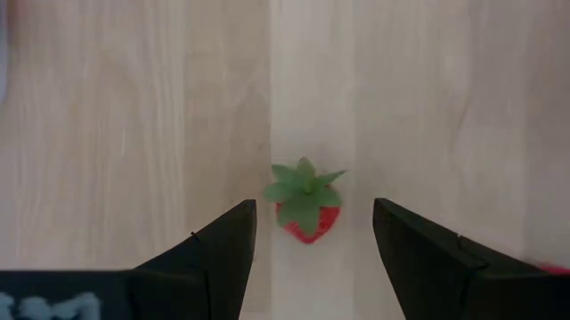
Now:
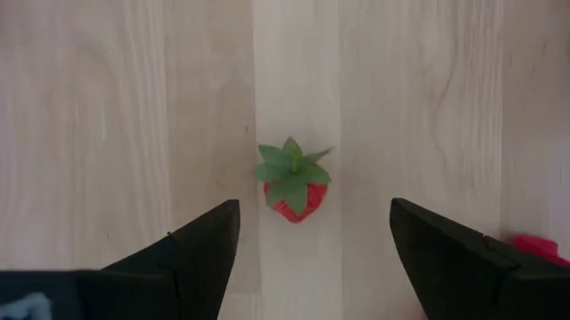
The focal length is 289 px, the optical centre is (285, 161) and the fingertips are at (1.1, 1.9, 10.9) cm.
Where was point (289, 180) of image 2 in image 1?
[301, 201]
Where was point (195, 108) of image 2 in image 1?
[211, 126]
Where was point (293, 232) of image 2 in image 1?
[304, 253]
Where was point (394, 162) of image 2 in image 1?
[411, 182]
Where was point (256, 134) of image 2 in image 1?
[270, 152]
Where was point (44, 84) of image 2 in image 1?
[71, 97]
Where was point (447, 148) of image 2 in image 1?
[466, 168]
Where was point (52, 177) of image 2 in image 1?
[74, 186]
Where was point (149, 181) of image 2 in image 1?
[164, 195]
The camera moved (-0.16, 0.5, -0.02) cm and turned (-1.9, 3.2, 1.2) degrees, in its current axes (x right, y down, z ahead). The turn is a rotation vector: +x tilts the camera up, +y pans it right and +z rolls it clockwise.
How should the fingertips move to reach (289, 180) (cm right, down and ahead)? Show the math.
Same point in image 1: (301, 201)
Lens distortion: small
Without the rotation = (301, 201) rotated by (1.9, -3.2, -1.2) degrees = (286, 191)
Disparity in y = 191 - 180 = 11 px
Pixels from centre = 191 - 161 = 30 px
Depth = (focal length * move down - pixels from centre * move ahead) / disparity = (289 * 0.5 - 30 * (-0.02)) / 11 = (144.5 - (-0.6)) / 11 = 145.1 / 11 = 13.2 cm
Right of the camera = (x - centre x) * depth / focal length = (289 - 285) * 13.2 / 289 = 0.2 cm
Down from the camera = (y - centre y) * depth / focal length = (180 - 161) * 13.2 / 289 = 0.9 cm
Offset = (right, down, depth) - fingertips = (0.2, 0.9, 13.2) - (1.1, 1.9, 10.9) = (-0.9, -1.0, 2.3) cm
Between the fingers? no
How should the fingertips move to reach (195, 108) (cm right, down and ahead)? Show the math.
Same point in image 1: (211, 126)
Lens distortion: small
Without the rotation = (211, 126) rotated by (1.9, -3.2, -1.2) degrees = (192, 117)
Disparity in y = 117 - 108 = 9 px, too small to triangulate
Estimated depth ≈ 15.6 cm
Right of the camera = (x - centre x) * depth / focal length = (195 - 285) * 15.6 / 289 = -4.9 cm
Down from the camera = (y - centre y) * depth / focal length = (108 - 161) * 15.6 / 289 = -2.9 cm
Offset = (right, down, depth) - fingertips = (-4.9, -2.9, 15.6) - (1.1, 1.9, 10.9) = (-6.0, -4.8, 4.7) cm
Between the fingers? no
